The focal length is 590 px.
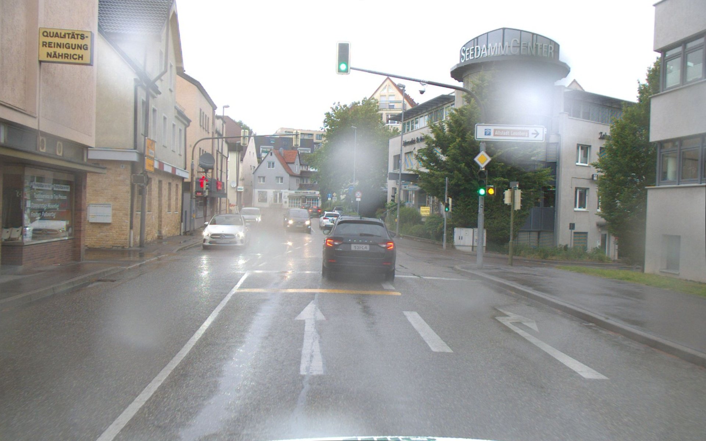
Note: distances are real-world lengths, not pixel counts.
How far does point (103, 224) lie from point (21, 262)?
910 cm

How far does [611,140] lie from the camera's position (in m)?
26.4

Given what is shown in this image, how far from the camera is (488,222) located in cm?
3857

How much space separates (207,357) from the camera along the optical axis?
6.40 metres

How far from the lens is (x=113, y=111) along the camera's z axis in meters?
22.4

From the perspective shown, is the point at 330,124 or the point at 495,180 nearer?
the point at 495,180

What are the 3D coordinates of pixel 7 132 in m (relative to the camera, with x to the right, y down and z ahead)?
(-7.20, -1.65, 12.18)

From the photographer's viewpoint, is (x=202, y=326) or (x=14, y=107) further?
(x=14, y=107)

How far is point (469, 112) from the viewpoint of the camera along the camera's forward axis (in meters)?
37.1

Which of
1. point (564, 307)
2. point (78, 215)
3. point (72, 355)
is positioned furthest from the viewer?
point (78, 215)

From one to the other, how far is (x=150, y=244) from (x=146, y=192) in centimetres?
270

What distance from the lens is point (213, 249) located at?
80.8ft

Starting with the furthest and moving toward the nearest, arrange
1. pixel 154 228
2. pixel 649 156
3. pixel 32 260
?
pixel 154 228 → pixel 649 156 → pixel 32 260

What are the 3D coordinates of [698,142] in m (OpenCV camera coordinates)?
(10.30, -2.15, 17.99)

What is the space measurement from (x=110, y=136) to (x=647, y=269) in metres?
19.7

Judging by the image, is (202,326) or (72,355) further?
(202,326)

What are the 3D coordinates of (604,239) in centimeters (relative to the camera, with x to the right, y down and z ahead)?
(1913, 165, 4628)

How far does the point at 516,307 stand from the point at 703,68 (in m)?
11.7

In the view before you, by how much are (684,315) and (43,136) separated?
13.8 m

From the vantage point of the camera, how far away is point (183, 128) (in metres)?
33.5

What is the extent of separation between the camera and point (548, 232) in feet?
149

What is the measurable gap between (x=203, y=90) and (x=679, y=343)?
131ft

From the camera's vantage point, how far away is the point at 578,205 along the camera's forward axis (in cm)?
4446
